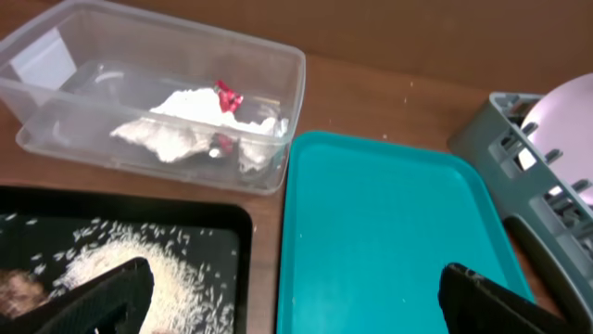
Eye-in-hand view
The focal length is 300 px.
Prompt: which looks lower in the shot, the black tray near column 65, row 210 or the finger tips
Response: the finger tips

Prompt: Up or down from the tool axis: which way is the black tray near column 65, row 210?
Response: down

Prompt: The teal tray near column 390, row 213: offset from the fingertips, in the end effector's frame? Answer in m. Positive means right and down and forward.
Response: (+0.124, +0.159, +0.262)

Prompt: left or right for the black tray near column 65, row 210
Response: left

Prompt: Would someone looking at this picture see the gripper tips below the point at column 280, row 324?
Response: no

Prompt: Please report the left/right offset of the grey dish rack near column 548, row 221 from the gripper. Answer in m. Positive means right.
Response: +0.321

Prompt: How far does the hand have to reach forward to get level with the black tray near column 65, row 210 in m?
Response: 0.182

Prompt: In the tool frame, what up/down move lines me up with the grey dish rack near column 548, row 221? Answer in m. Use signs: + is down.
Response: +0.156

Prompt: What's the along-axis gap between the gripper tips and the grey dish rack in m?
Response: 0.241

